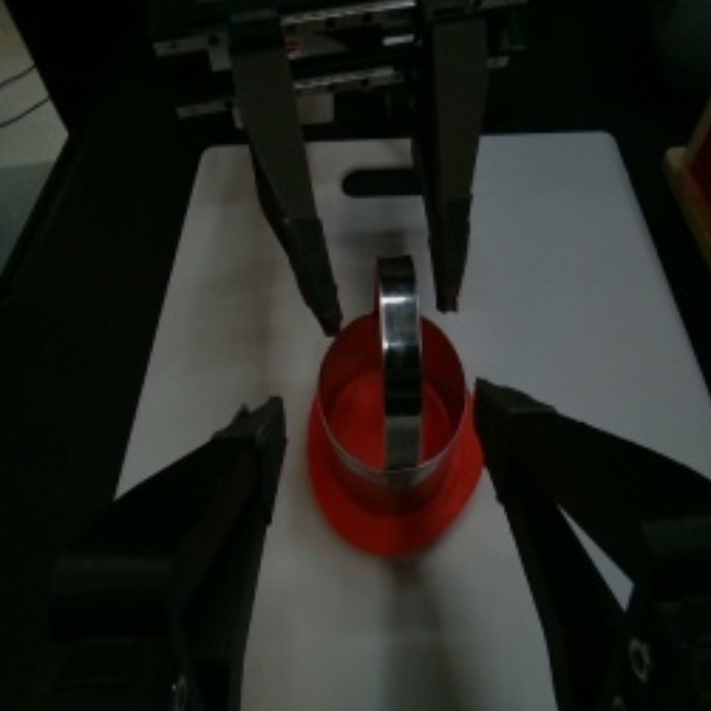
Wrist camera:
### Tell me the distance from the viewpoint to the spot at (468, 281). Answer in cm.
I'd say 26 centimetres.

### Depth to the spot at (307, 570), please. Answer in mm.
It's about 190 millimetres away.

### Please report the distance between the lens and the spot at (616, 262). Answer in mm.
It's about 262 millimetres away.

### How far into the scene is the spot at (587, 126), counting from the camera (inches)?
I'd estimate 13 inches.

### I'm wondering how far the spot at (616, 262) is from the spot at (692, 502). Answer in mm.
Roughly 220 millimetres in a straight line.

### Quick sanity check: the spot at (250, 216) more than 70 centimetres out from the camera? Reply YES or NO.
NO

